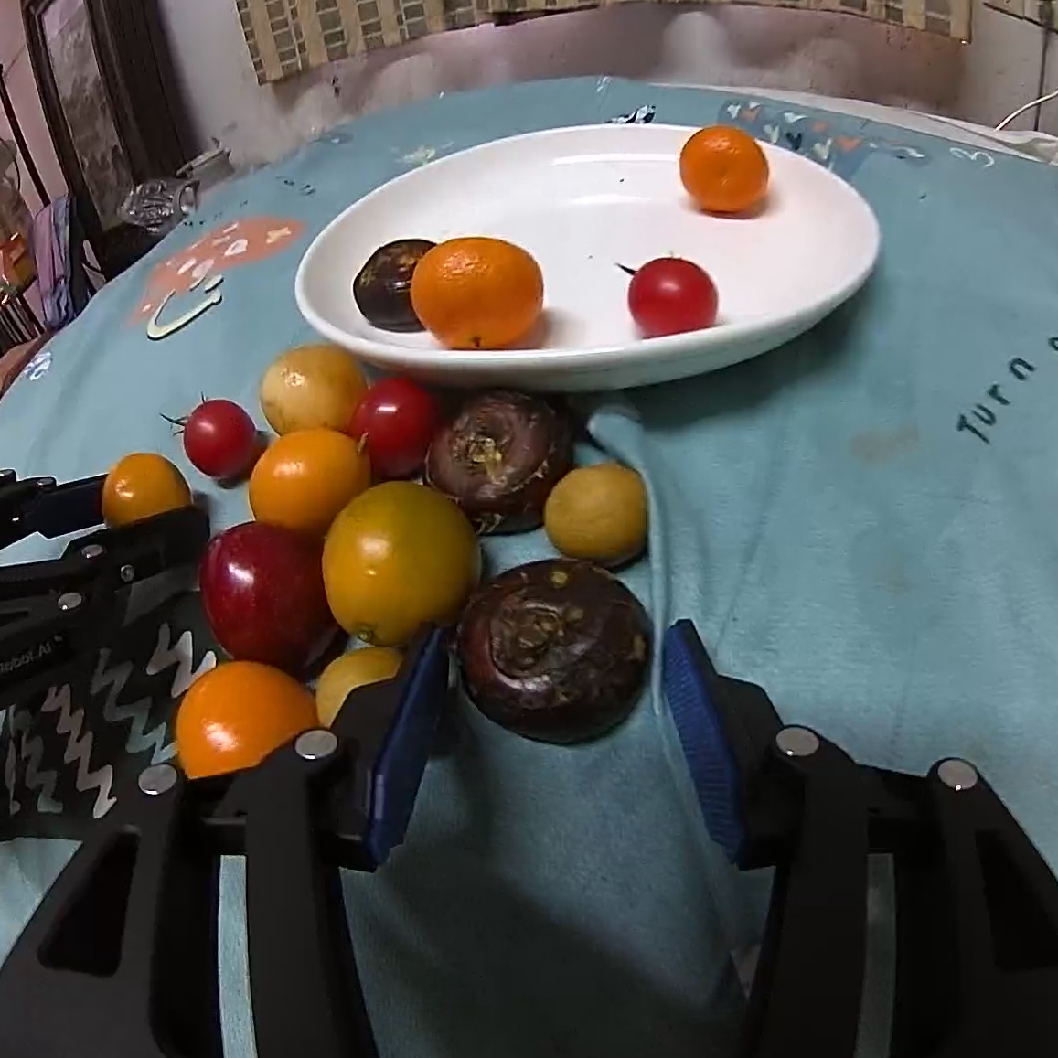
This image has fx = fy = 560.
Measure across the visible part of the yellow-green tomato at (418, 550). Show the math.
True size ≈ 3.8 cm
Edges: (326, 596), (472, 524)
Apparent size = √((472 − 326)² + (596 − 524)²) = 163 px
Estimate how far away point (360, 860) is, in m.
0.060
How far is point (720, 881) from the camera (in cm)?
8.8
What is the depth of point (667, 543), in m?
0.131
